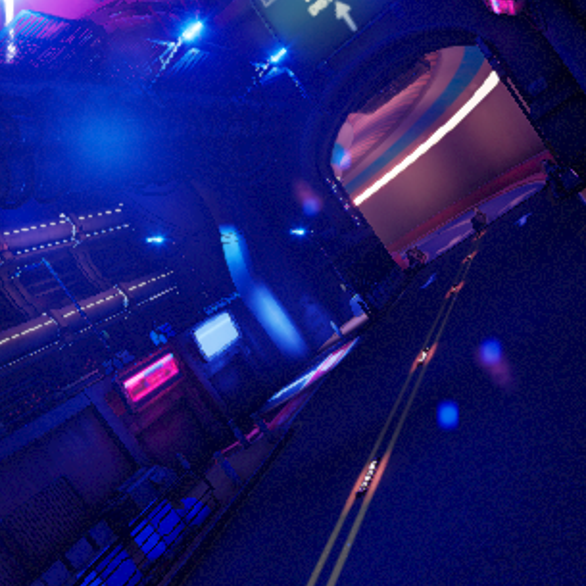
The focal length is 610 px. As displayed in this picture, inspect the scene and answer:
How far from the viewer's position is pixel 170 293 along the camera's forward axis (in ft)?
127

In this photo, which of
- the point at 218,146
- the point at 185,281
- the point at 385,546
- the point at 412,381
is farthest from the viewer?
the point at 185,281

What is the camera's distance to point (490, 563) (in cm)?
648

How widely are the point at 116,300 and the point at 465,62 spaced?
29.7 meters

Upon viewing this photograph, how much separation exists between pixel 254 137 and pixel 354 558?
87.6 ft

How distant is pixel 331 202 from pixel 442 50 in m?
12.9

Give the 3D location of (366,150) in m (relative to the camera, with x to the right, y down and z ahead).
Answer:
(8.38, -15.80, 67.01)

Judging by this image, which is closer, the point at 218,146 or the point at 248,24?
the point at 218,146

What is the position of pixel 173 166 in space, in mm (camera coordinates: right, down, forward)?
(-4552, -5111, 25428)

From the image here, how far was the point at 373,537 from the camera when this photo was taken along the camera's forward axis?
9.04 meters

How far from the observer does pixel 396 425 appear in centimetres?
1302

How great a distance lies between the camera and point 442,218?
67282 mm

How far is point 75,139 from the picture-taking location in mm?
20466

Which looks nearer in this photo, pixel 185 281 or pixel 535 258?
pixel 535 258

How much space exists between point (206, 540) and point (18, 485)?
7730 mm

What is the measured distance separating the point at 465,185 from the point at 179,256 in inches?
1374

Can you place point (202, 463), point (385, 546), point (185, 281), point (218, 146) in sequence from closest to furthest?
point (385, 546) → point (202, 463) → point (218, 146) → point (185, 281)

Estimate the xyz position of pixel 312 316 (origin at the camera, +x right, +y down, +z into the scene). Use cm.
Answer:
(130, 125, 3482)

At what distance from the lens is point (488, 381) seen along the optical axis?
11.6 m

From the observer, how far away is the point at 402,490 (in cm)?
979

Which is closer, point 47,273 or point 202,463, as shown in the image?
point 202,463

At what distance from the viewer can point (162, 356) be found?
85.5 feet

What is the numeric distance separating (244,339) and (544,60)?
21134mm
